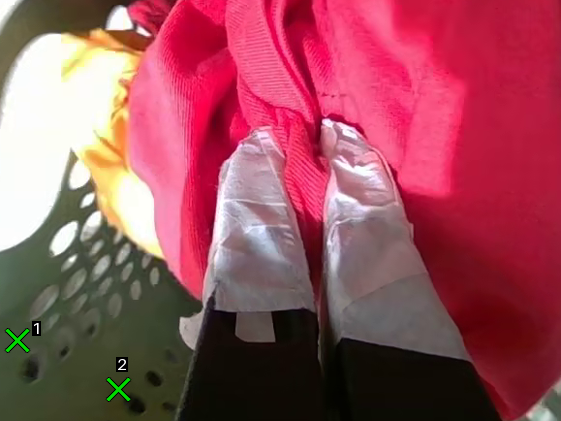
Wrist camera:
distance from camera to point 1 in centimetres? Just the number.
34.1

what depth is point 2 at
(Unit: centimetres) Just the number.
39.0

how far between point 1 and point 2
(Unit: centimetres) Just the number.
7.6

